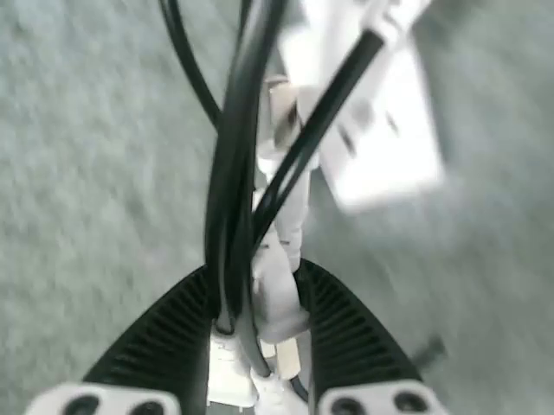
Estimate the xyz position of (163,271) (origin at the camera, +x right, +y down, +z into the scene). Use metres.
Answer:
(-0.048, 0.025, 0.155)

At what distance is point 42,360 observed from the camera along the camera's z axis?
188 mm

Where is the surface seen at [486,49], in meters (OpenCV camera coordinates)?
(0.055, -0.043, 0.106)

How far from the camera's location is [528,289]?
147 millimetres

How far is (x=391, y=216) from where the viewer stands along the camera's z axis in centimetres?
13.5

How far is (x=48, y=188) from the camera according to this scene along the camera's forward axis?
0.141 m

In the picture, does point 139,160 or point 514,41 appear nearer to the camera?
point 514,41

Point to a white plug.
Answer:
[279, 298]

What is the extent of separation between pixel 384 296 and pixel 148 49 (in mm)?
119

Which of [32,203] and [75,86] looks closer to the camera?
[75,86]

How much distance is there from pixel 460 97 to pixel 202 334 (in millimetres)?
96

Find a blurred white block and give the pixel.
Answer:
(382, 130)

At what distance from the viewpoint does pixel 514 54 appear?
0.349 ft

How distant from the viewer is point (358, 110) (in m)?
0.118

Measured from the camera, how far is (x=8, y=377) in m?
0.197

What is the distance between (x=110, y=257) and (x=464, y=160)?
0.438 feet

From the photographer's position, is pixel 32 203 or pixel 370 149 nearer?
pixel 370 149

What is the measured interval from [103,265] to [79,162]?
0.146ft

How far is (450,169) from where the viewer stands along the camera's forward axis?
0.125m
